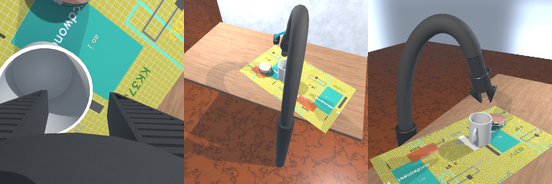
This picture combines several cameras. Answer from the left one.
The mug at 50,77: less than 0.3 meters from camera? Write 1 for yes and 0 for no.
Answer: 1
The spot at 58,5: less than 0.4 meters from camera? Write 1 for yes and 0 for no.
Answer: 1
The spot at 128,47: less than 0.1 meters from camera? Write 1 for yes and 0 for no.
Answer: 0
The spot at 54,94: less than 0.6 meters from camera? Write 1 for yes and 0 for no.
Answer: 1
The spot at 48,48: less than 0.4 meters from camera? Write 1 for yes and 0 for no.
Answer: 1
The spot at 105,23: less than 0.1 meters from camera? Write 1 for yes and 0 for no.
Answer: 0
